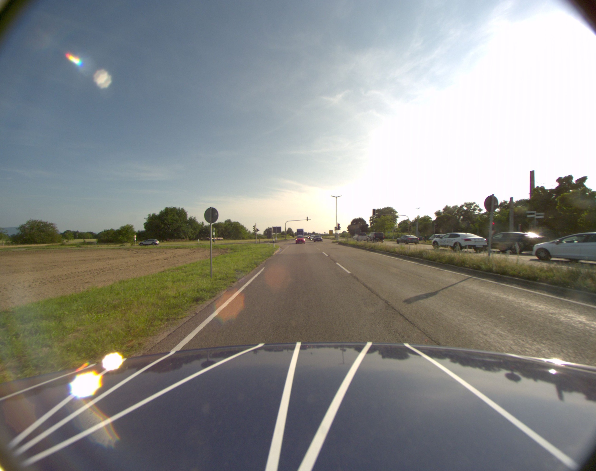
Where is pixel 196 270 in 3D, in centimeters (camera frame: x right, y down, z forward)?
(-517, 162, 1050)

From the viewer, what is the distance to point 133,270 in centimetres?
1319

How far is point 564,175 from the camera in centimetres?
2441

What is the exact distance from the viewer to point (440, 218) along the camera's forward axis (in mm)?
75431

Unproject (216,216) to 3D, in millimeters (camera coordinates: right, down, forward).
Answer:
(-3053, -781, 7676)

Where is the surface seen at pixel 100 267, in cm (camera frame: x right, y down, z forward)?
(-1444, 215, 1520)

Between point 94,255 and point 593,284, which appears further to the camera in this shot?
point 94,255

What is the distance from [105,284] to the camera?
9.96m

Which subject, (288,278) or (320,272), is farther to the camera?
(320,272)

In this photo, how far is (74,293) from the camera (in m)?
8.46

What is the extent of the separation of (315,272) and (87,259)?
26.1 m

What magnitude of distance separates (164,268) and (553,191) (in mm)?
41206

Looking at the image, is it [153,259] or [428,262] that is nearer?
[428,262]

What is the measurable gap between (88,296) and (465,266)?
13539 millimetres

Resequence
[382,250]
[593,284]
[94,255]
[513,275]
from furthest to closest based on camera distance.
[94,255], [382,250], [513,275], [593,284]

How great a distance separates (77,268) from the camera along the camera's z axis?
14.9m

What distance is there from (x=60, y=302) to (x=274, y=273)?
23.3 feet

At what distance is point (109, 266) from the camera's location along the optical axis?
51.0 feet

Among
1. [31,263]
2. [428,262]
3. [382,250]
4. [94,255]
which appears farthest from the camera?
[94,255]

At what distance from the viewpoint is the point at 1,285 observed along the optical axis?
980 cm

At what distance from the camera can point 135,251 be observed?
1271 inches

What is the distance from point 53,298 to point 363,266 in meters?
12.4

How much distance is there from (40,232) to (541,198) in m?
137
